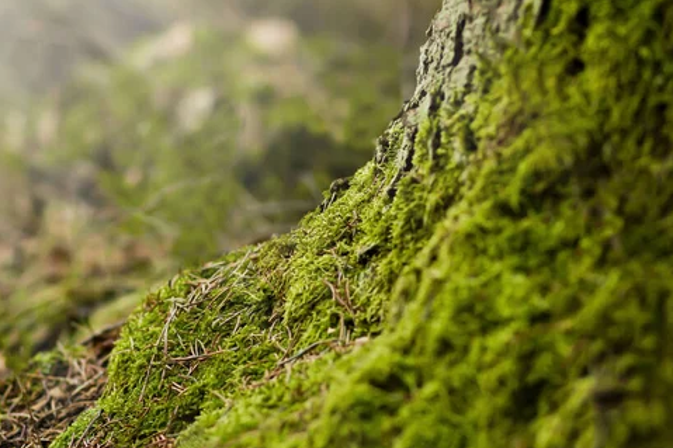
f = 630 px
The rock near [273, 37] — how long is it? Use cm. 20.0 cm.
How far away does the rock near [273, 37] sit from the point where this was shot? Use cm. 241.0 cm.
